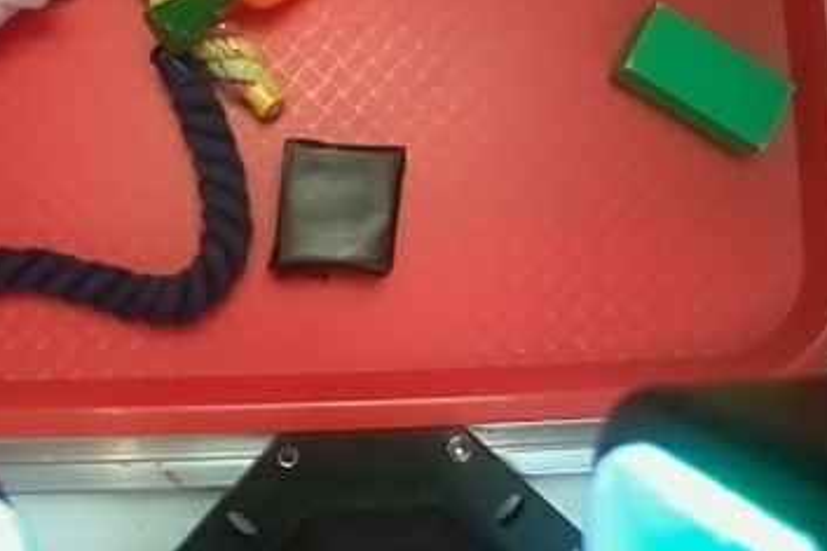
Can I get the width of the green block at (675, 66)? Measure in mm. Approximately 35 mm.
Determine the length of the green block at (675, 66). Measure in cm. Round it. Somewhere around 7 cm.
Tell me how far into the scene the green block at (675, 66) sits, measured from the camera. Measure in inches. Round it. I'd estimate 12 in.
